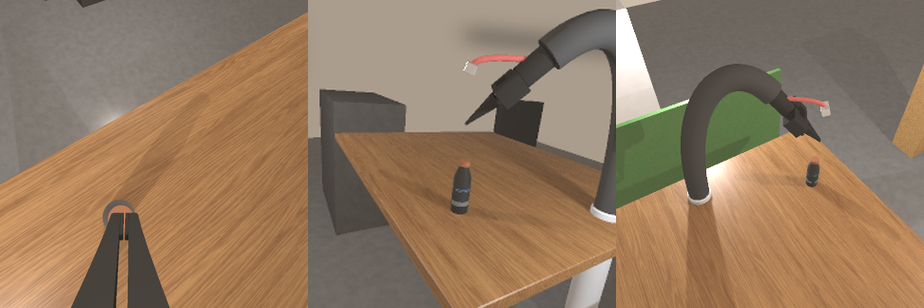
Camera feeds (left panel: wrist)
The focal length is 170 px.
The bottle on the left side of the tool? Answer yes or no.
yes
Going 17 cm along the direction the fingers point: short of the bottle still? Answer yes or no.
no
